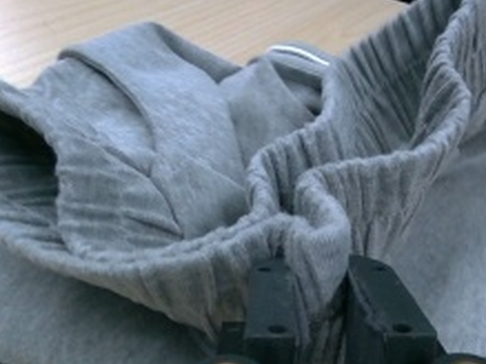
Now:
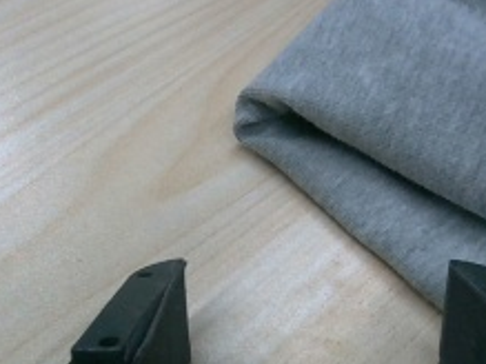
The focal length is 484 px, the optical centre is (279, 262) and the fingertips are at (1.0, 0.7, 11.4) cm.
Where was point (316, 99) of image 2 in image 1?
out of view
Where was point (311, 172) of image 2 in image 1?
out of view
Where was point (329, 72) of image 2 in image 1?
out of view
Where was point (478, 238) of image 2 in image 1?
out of view
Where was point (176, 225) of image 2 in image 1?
out of view
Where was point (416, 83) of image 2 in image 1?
[10, 295]
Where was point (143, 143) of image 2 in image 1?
out of view
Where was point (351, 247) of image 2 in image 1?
out of view
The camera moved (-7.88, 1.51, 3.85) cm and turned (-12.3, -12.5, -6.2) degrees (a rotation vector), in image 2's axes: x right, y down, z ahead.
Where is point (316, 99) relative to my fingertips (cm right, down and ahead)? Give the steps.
In image 1: out of view, so can't triangulate
Depth by eye ≈ 12.0 cm
Right of the camera = (x - centre x) · depth / focal length = (316 - 279) · 12.0 / 484 = 0.9 cm
Down from the camera = (y - centre y) · depth / focal length = (99 - 262) · 12.0 / 484 = -4.0 cm
From the fingertips = (right, down, depth) - fingertips = (0.9, -4.0, 12.0) - (1.0, 0.7, 11.4) = (-0.1, -4.7, 0.6) cm
If I closed now, would that point be between the fingertips? no
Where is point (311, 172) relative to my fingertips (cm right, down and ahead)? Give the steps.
In image 1: out of view, so can't triangulate
Depth by eye ≈ 12.8 cm
Right of the camera = (x - centre x) · depth / focal length = (311 - 279) · 12.8 / 484 = 0.8 cm
Down from the camera = (y - centre y) · depth / focal length = (172 - 262) · 12.8 / 484 = -2.4 cm
From the fingertips = (right, down, depth) - fingertips = (0.8, -2.4, 12.8) - (1.0, 0.7, 11.4) = (-0.2, -3.1, 1.4) cm
If I closed now, would that point be between the fingertips? no
